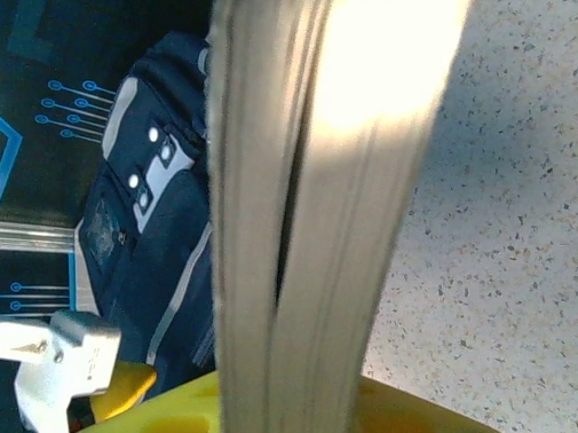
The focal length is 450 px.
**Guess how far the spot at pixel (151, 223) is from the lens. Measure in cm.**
43.9 cm.

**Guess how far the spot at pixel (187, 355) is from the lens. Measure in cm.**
35.2 cm.

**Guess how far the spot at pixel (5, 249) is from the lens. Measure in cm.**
83.7 cm.

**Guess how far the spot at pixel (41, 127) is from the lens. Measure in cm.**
64.2 cm.

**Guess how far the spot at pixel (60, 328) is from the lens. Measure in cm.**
25.6 cm.

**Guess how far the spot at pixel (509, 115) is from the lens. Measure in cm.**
24.7 cm.

